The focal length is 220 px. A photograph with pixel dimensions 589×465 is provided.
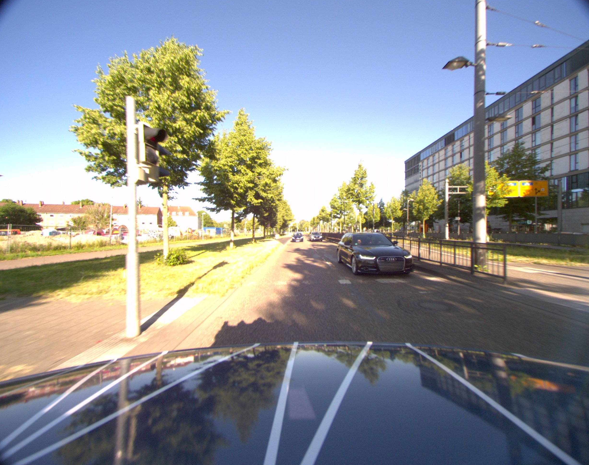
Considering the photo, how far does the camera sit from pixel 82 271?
31.4ft

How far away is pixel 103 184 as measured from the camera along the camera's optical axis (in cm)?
887

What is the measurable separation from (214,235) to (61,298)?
1559 inches

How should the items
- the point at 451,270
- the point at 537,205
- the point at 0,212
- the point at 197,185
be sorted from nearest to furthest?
the point at 451,270
the point at 197,185
the point at 537,205
the point at 0,212

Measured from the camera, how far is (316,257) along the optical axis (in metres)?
13.8

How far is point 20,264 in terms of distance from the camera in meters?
11.3

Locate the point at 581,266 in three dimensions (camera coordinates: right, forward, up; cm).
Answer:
(1087, 815, -127)

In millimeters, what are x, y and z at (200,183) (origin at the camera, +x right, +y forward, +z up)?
(-7495, 17496, 3886)

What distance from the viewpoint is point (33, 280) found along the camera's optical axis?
24.5 feet

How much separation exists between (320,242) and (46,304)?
2700 centimetres

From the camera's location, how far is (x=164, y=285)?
22.5 ft

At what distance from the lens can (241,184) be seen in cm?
1692

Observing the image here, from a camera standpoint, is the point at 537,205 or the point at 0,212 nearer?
the point at 537,205

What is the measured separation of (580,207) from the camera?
3220 centimetres

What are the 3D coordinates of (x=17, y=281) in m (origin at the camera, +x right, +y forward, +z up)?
(-9.21, 7.32, -1.63)

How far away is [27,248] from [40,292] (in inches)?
511

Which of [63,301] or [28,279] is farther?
[28,279]

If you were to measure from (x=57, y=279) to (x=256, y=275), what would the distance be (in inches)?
271

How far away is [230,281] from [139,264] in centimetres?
773

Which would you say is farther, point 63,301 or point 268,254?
point 268,254

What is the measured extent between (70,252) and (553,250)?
30.5 meters

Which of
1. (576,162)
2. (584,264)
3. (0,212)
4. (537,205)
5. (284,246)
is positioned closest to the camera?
(584,264)

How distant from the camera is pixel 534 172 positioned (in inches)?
1079
